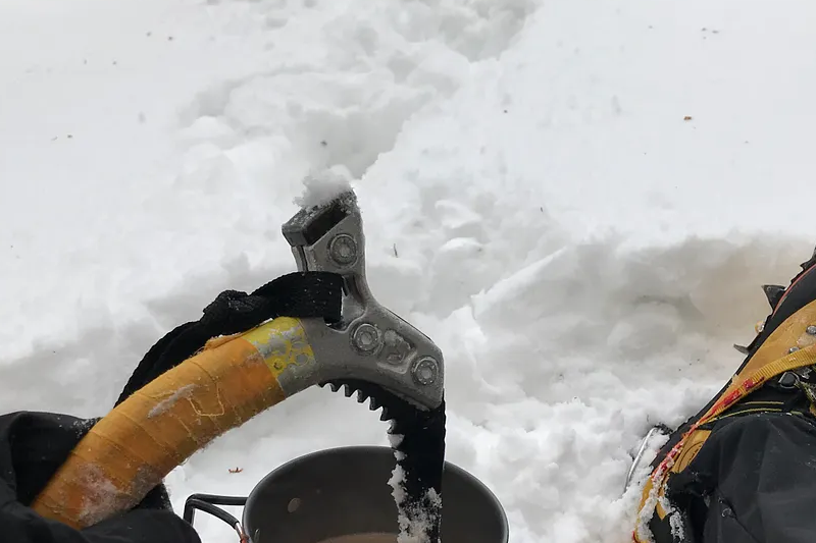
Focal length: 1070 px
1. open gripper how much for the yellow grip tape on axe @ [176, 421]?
Roughly 3.4 cm
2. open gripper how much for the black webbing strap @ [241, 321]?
Roughly 1.8 cm
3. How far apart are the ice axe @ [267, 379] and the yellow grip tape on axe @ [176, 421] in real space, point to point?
Roughly 4.3 cm
